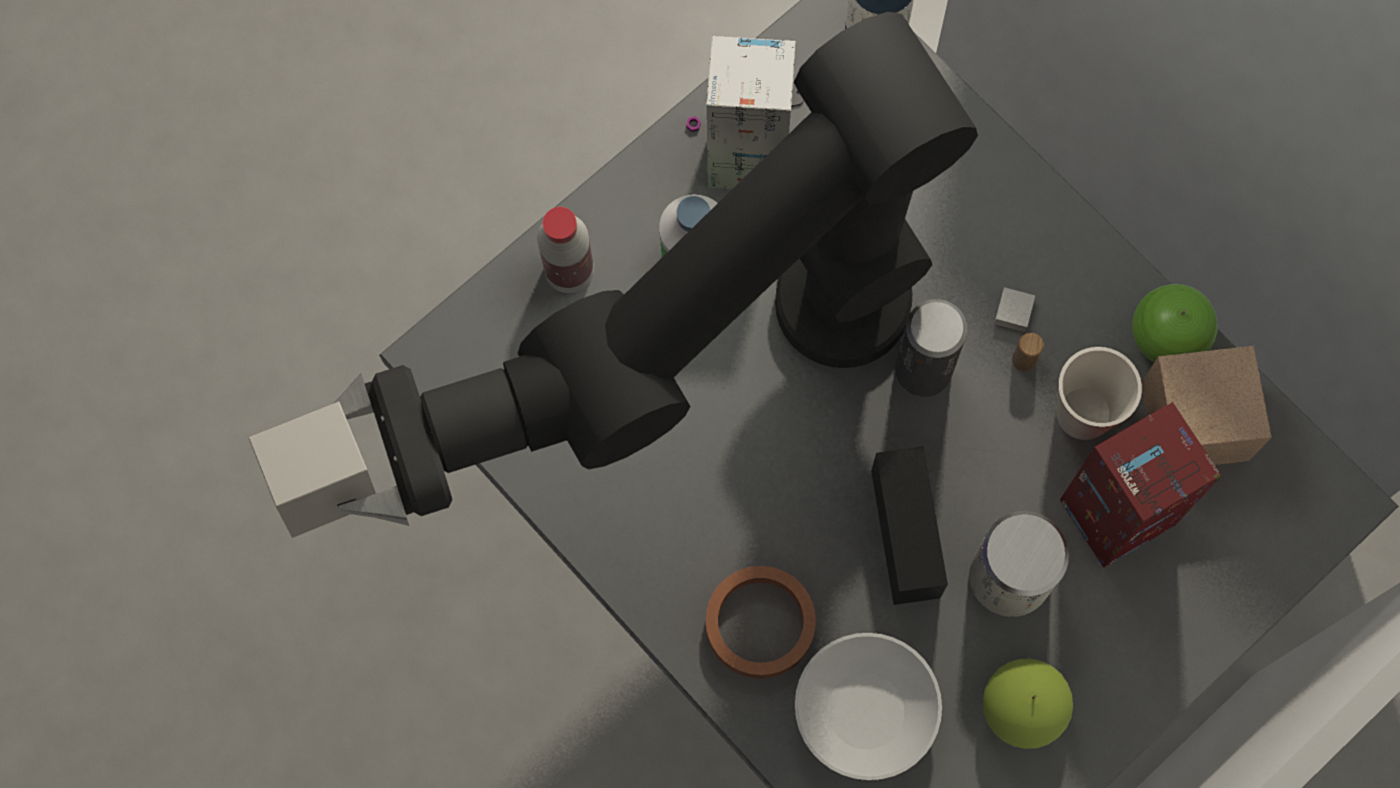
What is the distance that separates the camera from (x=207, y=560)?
2768 millimetres

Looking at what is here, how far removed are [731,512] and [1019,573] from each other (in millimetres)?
279

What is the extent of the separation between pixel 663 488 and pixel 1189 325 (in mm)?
495

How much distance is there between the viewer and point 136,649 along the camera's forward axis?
8.983 ft

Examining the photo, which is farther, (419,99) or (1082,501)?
(419,99)

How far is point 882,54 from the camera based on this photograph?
156.5 cm

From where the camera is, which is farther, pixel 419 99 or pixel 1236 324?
pixel 419 99

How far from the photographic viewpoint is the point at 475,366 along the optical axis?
202.4cm

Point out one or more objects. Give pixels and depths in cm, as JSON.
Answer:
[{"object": "block", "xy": [1014, 309], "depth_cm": 201.6}]

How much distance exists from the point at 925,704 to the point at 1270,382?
1.456 ft

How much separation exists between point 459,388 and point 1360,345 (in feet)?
3.584

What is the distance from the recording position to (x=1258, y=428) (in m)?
1.911

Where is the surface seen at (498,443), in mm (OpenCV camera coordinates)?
(-153, 38, 1655)

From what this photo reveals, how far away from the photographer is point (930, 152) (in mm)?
1573

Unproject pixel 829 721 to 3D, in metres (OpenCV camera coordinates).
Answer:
(0.114, 0.289, 1.927)

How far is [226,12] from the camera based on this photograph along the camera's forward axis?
117.07 inches

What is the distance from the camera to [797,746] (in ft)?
6.318

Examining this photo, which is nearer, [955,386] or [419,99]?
[955,386]
